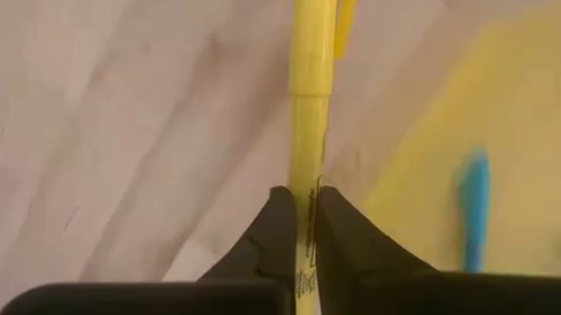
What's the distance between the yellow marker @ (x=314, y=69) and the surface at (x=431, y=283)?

Somewhere around 62 millimetres.

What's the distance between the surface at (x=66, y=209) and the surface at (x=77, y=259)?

Somewhere around 34 millimetres.

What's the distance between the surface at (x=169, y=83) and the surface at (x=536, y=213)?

Somewhere around 223 millimetres.

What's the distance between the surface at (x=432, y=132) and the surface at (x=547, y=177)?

Somewhere around 73 millimetres.

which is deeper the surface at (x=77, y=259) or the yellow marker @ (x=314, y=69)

The surface at (x=77, y=259) is the more distant one.

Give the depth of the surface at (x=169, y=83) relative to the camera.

The camera is 198 millimetres from the surface at (x=169, y=83).

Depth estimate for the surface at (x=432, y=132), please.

Somewhere near 210 millimetres.

